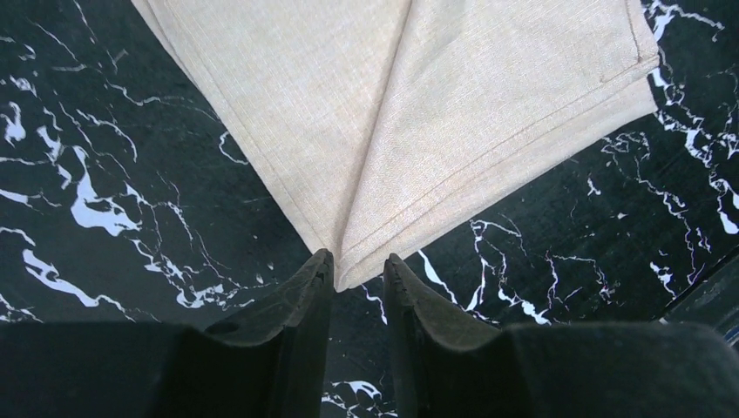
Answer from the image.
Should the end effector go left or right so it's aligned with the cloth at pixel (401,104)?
right
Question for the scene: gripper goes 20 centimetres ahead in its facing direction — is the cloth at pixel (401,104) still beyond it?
no
